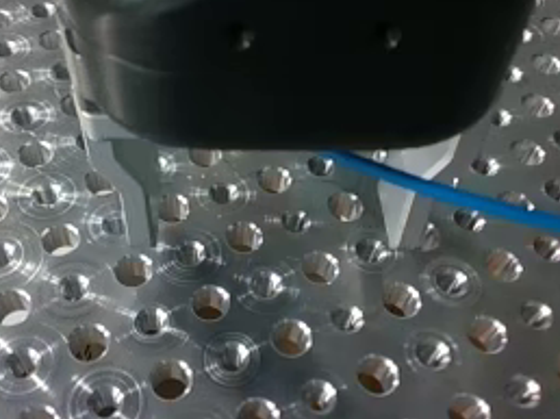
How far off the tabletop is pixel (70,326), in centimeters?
~0.0 cm
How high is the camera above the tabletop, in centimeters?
~13.8 cm
